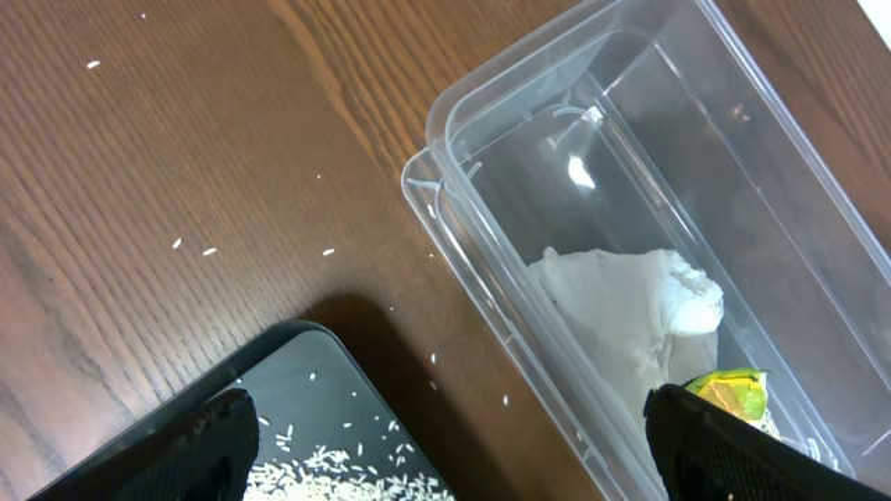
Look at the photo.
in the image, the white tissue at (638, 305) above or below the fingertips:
above
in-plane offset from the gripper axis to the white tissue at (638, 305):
107mm to the right / 66mm down
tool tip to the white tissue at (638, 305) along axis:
143mm
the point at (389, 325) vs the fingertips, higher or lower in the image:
higher
